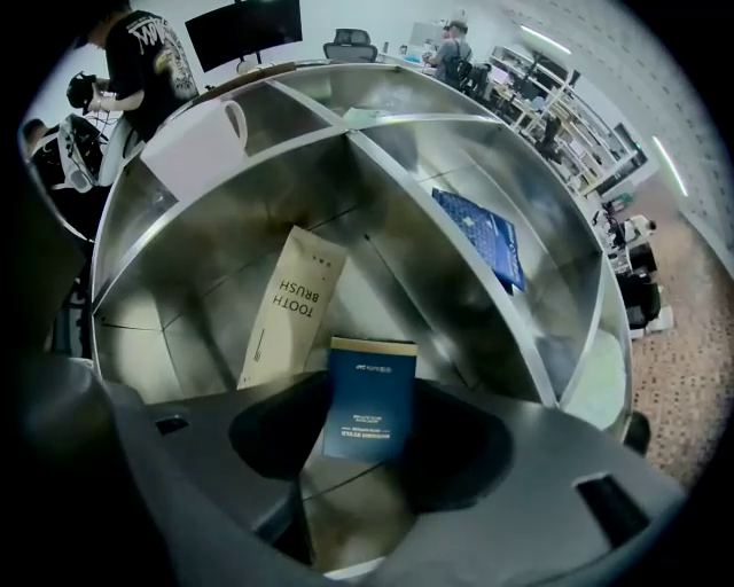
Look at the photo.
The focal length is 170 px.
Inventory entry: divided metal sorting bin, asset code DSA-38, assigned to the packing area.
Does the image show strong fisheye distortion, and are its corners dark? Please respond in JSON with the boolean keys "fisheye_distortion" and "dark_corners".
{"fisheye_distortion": true, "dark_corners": true}
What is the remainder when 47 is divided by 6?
The remainder is 5.
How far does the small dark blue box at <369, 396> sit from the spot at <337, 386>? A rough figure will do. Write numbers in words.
nineteen millimetres
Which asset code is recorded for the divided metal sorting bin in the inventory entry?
The recorded asset code is DSA-38.
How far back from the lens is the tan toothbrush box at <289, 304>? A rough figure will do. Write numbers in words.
one hundred ten millimetres
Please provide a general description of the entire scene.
A wide-angle view looks past a dark gripper into a metal container divided into compartments, which hold several packaged items and a white object with a handle. Behind it is a bright indoor workspace with people, a dark monitor, an office chair and cluttered shelving.
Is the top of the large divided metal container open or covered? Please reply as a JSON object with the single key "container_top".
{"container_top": "open"}
